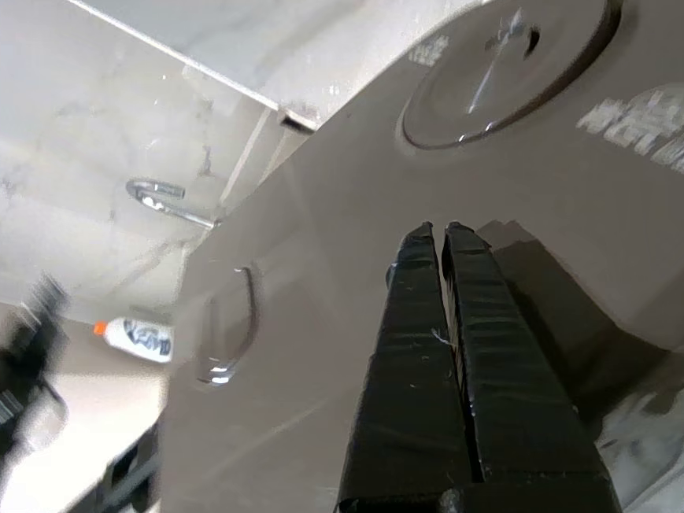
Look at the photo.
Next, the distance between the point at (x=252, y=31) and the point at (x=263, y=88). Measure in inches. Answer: roughly 2.7 inches
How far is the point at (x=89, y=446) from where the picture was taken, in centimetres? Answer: The depth is 108.1 centimetres.
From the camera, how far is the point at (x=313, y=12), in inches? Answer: 25.8 inches.
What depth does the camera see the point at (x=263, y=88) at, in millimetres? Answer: Somewhere near 692 millimetres.
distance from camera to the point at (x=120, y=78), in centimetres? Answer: I'd say 113.4 centimetres.
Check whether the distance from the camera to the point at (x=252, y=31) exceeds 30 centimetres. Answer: yes
